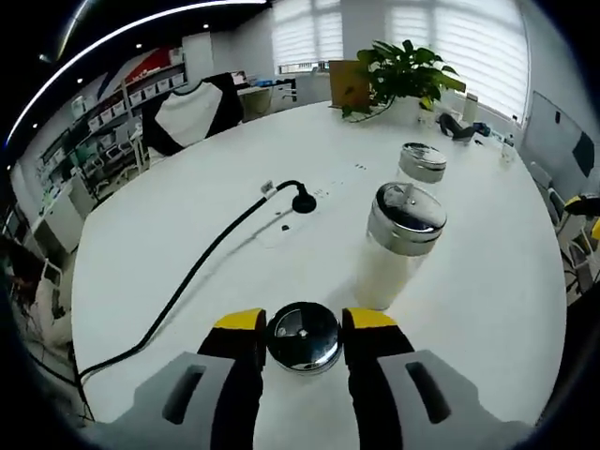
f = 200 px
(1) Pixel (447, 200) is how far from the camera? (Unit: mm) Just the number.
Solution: 306
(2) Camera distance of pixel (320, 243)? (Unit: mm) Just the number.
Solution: 255
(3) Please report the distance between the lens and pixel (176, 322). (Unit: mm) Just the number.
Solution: 175
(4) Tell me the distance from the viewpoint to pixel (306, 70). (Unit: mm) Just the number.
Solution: 2577
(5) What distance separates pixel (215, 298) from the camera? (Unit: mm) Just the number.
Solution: 201
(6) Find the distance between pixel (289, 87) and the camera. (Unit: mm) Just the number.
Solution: 2334
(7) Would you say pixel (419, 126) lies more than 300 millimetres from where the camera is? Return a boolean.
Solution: true
